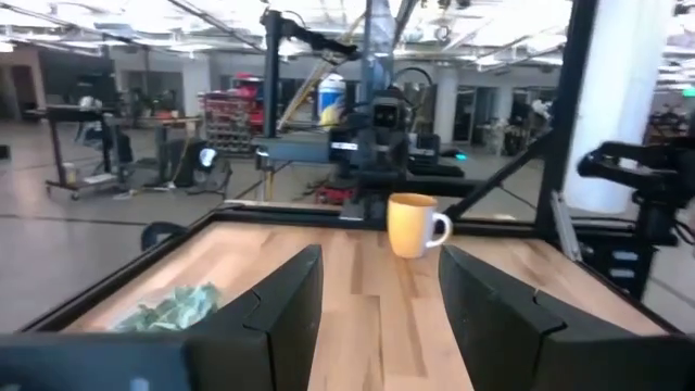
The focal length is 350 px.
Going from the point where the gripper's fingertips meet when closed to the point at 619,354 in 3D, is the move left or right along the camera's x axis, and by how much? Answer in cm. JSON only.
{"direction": "right", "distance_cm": 2.4}

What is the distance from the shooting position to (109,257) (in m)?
2.013

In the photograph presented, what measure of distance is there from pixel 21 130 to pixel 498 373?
16.545ft

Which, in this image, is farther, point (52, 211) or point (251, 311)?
point (52, 211)

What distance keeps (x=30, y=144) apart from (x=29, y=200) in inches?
52.86

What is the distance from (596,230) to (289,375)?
0.743 meters

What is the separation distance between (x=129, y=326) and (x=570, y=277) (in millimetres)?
517

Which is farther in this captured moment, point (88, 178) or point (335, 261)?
point (88, 178)

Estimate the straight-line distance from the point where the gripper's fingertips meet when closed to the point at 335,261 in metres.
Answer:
0.371

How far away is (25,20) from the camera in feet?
10.977

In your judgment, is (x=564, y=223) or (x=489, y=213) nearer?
(x=564, y=223)

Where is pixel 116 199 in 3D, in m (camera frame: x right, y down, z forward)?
(-1.928, 0.003, 2.875)

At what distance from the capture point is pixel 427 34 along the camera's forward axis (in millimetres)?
3345

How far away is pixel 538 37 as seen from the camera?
3.308m

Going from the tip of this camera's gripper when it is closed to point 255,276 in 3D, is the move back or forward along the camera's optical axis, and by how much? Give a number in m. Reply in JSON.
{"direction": "forward", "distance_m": 0.320}

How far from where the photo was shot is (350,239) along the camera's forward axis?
21.34 inches

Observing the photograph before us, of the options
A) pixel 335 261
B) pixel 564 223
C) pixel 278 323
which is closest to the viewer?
pixel 278 323

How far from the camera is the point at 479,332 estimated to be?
3.16 inches

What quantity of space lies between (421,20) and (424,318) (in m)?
3.497

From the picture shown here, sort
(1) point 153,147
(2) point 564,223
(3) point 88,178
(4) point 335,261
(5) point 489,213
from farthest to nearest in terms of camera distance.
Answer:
1. (1) point 153,147
2. (3) point 88,178
3. (5) point 489,213
4. (2) point 564,223
5. (4) point 335,261

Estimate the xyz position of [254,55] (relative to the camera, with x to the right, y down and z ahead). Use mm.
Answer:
(-985, -1468, 3594)

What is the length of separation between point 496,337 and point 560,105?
0.642m

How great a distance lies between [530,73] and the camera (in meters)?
3.411

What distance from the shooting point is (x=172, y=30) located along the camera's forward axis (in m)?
3.511

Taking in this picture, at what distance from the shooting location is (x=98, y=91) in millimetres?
3328

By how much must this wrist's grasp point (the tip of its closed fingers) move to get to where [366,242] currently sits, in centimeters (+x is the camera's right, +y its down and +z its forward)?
(1.4, 4.7, 42.3)

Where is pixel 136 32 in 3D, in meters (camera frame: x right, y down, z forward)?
(-2.153, -1.677, 3.495)
